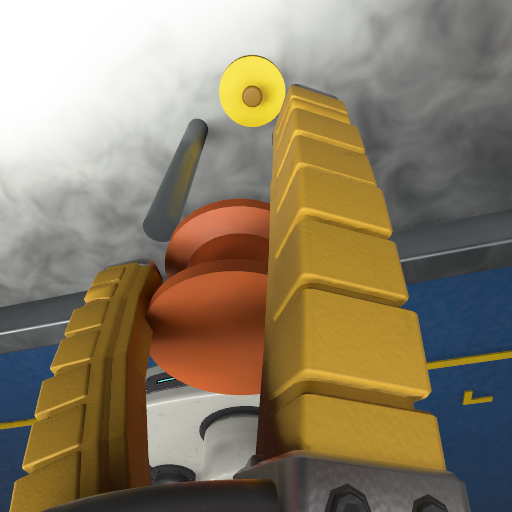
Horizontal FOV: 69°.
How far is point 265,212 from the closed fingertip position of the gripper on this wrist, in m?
0.017

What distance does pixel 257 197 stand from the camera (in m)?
0.407

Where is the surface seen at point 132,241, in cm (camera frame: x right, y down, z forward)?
(-14.8, -1.7, 44.1)

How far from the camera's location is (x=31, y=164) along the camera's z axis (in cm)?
38.3

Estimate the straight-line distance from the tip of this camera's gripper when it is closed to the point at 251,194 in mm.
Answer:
271

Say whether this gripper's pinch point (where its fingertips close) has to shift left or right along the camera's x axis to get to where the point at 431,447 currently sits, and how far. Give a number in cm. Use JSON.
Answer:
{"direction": "right", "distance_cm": 2.0}

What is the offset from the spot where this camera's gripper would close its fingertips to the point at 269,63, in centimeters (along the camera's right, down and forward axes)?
(1.2, -16.6, 17.9)

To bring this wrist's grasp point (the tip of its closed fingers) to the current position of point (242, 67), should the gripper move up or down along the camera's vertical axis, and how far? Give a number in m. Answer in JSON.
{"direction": "up", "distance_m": 0.164}

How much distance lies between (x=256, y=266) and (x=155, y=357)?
57 mm

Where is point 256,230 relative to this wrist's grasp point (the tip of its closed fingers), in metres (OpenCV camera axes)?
(0.001, -0.009, 0.005)

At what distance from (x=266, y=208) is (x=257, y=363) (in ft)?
0.197

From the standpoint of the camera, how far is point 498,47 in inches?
12.60

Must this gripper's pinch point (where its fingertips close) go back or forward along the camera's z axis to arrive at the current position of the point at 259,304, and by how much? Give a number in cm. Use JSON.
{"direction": "back", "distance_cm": 2.0}

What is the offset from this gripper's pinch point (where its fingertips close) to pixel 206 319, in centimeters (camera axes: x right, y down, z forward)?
(-1.7, 2.2, -1.5)

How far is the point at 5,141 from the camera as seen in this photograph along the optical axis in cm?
36.9

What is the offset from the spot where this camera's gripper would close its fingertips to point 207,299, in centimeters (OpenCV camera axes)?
(-1.5, 1.5, -2.1)

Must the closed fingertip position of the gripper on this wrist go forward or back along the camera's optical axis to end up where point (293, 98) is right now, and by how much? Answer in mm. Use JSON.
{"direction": "back", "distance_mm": 47}

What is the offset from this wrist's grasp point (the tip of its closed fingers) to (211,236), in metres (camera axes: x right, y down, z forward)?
(-0.018, -0.007, 0.007)

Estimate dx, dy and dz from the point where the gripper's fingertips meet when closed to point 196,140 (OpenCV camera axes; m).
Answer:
(-0.050, -0.097, 0.172)

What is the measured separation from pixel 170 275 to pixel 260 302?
0.194 feet
